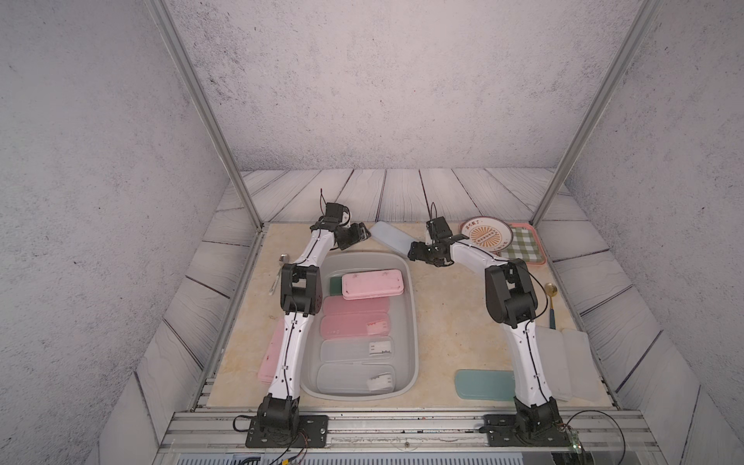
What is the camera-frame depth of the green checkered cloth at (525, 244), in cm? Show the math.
Edge pixels: (511, 244), (539, 244)
Real size ~ 10.8 cm
Size in the image = 539 - 511 = 28 px
Focal length ~ 290 px
Depth = focal length * real size / size in the image = 290 * 10.8 / 28 = 111.9 cm
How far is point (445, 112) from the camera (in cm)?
92.1
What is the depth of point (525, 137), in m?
0.98
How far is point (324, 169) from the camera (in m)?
1.08
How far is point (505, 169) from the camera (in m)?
1.08
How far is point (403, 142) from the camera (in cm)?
99.9
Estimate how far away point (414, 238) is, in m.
1.17
